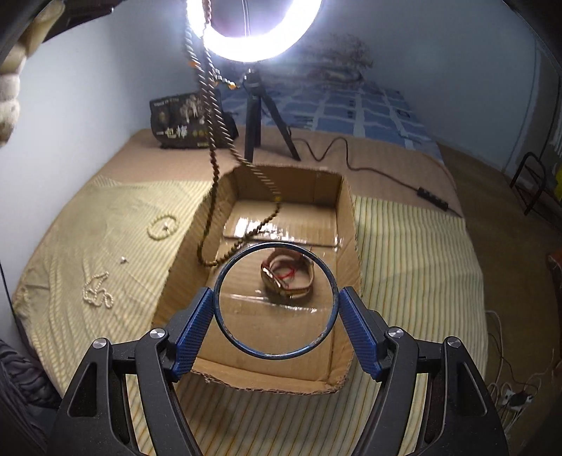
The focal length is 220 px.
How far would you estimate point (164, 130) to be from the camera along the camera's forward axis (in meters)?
0.464

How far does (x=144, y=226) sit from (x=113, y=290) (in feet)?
0.420

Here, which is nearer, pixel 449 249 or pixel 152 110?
pixel 449 249

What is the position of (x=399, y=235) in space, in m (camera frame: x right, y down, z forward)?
(0.177, 0.003, 0.274)

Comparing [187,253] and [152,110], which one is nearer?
[187,253]

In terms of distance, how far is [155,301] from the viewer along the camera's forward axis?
0.235 metres

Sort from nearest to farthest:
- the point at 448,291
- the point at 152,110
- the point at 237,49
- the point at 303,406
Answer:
the point at 303,406 < the point at 448,291 < the point at 237,49 < the point at 152,110

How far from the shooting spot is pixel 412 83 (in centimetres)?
96.4

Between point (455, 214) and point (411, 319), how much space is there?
0.247 metres

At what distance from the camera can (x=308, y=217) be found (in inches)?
11.87

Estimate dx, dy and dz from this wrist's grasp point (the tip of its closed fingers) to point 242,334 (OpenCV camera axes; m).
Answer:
(-0.036, 0.067, 0.075)

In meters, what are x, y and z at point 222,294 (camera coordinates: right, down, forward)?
(-0.062, 0.070, 0.235)

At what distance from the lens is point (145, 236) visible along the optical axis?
307 millimetres

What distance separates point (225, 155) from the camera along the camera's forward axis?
451mm

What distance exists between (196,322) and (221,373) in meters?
0.103

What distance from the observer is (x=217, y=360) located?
18.7cm

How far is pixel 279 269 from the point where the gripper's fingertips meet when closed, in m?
0.121

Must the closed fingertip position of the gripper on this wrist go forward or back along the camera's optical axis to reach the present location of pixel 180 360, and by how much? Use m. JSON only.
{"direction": "back", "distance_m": 0.066}

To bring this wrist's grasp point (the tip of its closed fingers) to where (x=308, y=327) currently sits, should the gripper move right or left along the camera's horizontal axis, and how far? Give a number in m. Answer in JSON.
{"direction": "right", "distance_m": 0.032}

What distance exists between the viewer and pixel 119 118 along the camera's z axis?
0.515m

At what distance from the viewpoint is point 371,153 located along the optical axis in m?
0.429

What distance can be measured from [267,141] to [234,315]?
0.405 m

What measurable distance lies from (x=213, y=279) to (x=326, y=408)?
192 mm

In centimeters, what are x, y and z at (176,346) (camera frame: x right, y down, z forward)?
(-3.7, 4.2, 6.6)

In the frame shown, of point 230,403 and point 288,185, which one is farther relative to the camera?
point 288,185

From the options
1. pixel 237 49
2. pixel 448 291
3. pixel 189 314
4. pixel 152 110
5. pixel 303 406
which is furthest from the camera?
pixel 152 110

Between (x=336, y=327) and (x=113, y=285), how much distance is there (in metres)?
0.311
